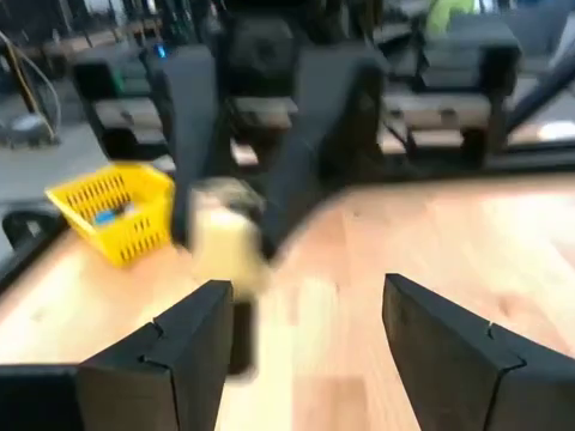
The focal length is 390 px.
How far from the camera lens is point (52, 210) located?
46.7 cm

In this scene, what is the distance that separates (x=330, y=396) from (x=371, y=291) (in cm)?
10.6

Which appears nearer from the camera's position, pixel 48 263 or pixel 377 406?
pixel 377 406

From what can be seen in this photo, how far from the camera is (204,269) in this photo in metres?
0.107

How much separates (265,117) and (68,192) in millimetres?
384

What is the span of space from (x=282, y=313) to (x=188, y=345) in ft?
0.858

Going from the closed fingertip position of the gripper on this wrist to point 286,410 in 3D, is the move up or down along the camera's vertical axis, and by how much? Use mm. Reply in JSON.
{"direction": "down", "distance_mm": 104}

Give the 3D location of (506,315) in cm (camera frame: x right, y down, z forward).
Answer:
(16.4, 7.5, 29.5)

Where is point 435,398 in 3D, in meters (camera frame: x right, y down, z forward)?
(0.030, 0.037, 0.079)

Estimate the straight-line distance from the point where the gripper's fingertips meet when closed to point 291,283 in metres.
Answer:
0.243

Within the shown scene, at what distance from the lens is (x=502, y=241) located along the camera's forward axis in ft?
1.222

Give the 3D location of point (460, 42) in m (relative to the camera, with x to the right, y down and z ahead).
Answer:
(0.067, -0.067, 0.152)

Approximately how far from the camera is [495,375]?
6.1 centimetres

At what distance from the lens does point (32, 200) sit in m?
2.597

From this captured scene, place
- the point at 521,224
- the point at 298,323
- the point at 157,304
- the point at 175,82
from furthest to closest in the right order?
the point at 521,224, the point at 157,304, the point at 298,323, the point at 175,82

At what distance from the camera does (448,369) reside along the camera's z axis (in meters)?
0.074

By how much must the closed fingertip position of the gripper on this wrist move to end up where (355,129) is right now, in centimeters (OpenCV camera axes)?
(1.9, -5.1, 3.3)

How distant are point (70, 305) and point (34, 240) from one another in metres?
0.139

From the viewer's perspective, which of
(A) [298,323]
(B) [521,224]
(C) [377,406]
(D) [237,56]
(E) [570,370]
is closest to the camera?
(E) [570,370]

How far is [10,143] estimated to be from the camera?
3720 mm

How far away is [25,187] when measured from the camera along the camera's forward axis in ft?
9.155

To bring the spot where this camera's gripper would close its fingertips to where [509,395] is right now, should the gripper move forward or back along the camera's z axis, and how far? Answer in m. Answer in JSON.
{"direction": "back", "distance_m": 0.051}

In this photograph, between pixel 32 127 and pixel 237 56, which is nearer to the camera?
pixel 237 56

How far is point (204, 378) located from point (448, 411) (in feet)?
0.155

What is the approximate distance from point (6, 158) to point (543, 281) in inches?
164.42

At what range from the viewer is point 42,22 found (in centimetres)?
392.4

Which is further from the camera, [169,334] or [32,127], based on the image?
[32,127]
